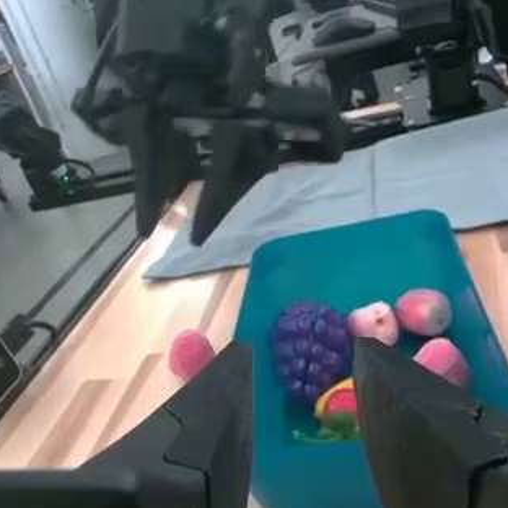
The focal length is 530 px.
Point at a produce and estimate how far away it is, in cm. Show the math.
Pixel: (373, 319)
Edge pixels: (351, 314), (400, 328)
Size in the image = √((400 - 351)² + (328 - 314)²) = 51 px
Actual size ≈ 3.0 cm
Distance = focal length · actual size / size in the image = 530 · 3.0 / 51 = 31.2 cm
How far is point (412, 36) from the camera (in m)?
0.601
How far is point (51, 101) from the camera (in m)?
3.765
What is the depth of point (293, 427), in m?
0.300
